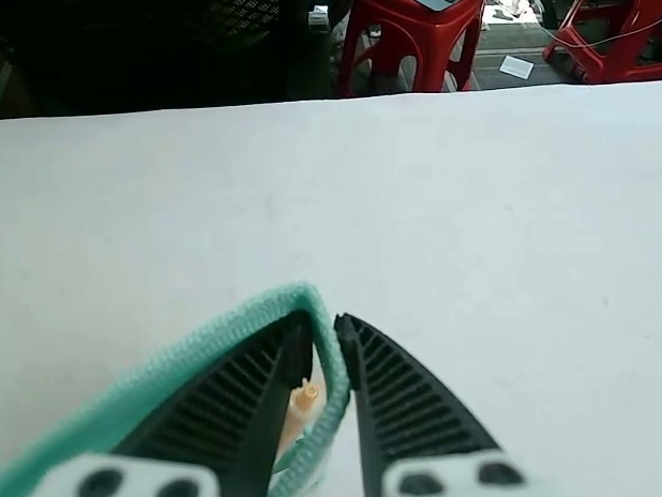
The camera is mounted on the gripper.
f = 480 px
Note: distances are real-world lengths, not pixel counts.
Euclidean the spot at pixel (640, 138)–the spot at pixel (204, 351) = 365 mm
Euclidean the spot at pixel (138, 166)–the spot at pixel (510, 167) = 255 mm
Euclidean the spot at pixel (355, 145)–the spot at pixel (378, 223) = 62 mm
